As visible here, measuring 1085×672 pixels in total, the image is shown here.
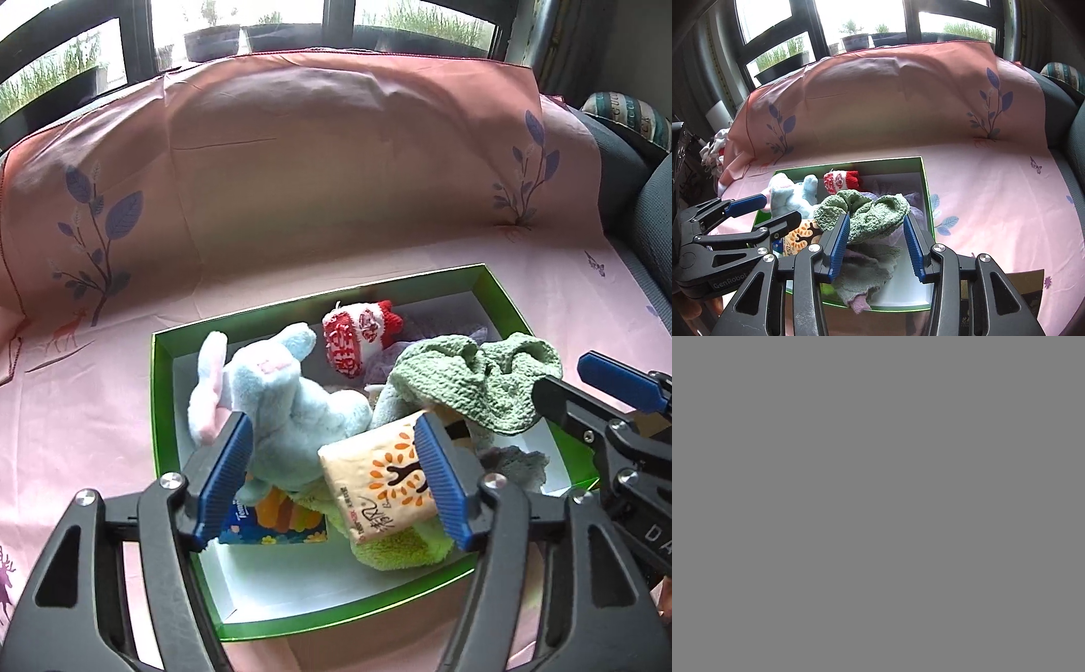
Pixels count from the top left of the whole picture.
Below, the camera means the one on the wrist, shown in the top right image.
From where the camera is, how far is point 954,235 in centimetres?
20.9

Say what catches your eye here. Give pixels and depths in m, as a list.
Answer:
- green knitted cloth (868, 214): 0.141 m

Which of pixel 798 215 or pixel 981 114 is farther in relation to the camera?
pixel 981 114

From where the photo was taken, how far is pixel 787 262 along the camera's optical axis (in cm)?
6.7

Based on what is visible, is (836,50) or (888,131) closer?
(888,131)

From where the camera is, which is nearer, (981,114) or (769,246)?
(769,246)

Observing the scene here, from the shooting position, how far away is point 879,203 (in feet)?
0.496

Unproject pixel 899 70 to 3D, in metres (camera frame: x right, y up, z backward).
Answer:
(0.050, 0.241, -0.302)

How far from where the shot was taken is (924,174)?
0.205 meters

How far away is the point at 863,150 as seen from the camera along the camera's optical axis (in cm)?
36.6

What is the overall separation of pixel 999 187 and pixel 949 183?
109mm

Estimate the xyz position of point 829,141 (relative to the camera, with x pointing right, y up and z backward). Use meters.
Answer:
(-0.128, 0.093, -0.404)

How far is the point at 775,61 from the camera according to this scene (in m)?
0.737

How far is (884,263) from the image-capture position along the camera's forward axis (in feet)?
0.488

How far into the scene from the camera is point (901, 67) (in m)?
0.299

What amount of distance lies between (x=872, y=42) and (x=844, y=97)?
0.826m

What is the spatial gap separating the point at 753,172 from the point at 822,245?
1.533 ft

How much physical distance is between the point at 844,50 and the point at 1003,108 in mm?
1007
